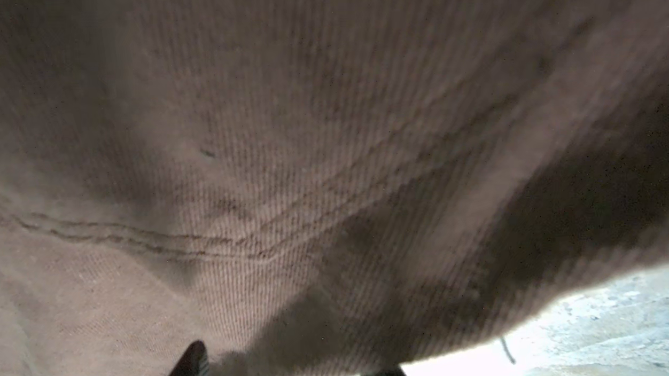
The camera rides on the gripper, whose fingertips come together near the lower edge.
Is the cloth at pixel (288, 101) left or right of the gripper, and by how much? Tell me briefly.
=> 0.2 cm to the right, approximately.
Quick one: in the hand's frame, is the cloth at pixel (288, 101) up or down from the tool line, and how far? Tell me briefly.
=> Go 6.9 cm up.
